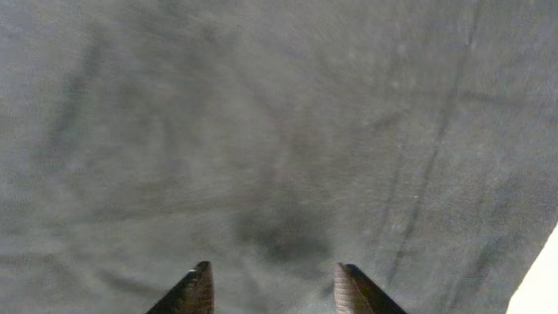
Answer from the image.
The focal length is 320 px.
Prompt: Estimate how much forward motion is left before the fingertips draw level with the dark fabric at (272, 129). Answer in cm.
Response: 4.0

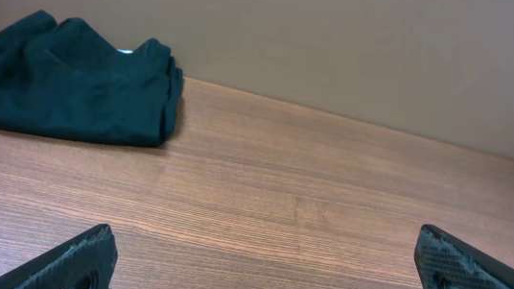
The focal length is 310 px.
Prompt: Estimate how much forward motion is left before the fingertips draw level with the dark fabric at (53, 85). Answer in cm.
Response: 33.0

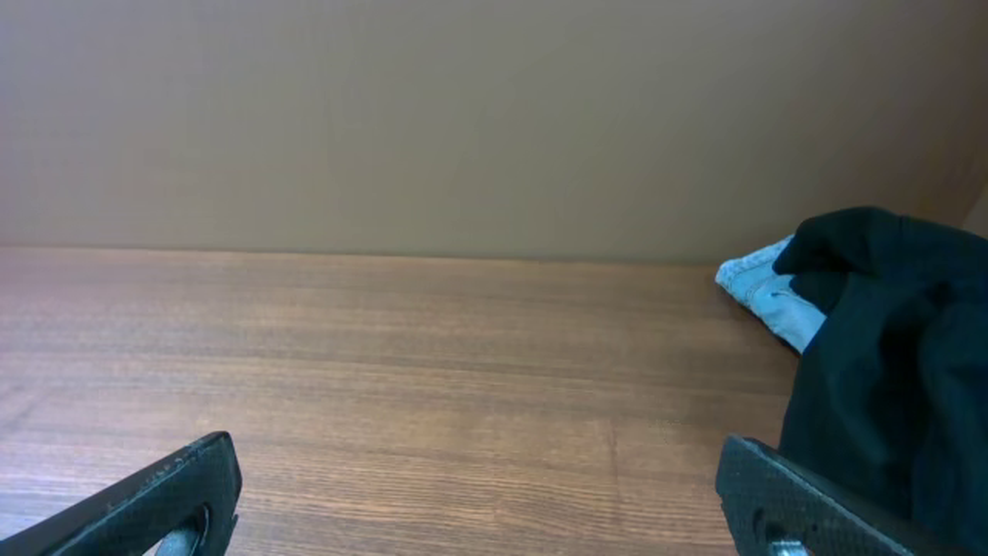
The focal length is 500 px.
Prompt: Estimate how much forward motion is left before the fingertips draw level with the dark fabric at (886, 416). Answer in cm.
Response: 13.5

